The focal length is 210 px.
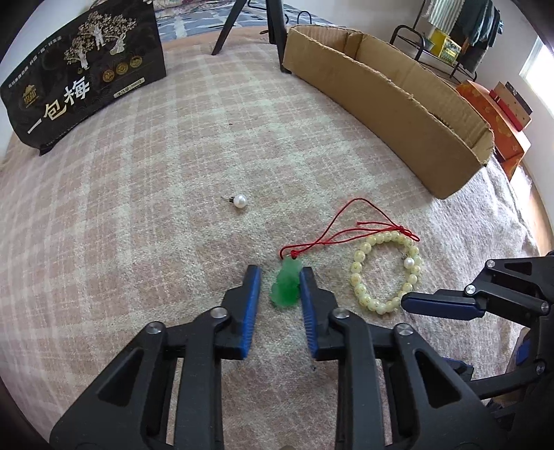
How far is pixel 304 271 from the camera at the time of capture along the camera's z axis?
4.47 inches

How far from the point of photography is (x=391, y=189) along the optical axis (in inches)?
6.27

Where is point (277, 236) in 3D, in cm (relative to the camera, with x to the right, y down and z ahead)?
(0.0, 1.1, 13.2)

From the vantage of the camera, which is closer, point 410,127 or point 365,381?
point 365,381

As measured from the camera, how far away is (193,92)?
194 millimetres

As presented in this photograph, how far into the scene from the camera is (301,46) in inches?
7.03

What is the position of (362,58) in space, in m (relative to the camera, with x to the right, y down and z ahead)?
(0.144, -0.273, 0.267)

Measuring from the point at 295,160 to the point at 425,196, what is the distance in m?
0.125

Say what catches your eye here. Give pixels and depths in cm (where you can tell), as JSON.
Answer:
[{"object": "black printed box", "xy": [86, 72]}, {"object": "green jade pendant", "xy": [285, 286], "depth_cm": 11.6}, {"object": "red cord", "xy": [350, 228]}, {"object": "blanket", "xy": [155, 207], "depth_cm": 13.2}]

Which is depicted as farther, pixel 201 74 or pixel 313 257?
pixel 201 74

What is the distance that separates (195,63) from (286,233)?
0.924ft

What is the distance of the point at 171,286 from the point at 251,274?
51 millimetres

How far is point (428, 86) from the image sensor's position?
0.689ft

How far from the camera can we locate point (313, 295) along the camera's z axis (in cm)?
9.3

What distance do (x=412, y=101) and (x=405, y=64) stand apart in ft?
0.635

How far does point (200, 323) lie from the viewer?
6.7cm

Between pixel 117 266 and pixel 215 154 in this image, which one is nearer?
pixel 117 266

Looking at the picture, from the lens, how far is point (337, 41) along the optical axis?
233 mm
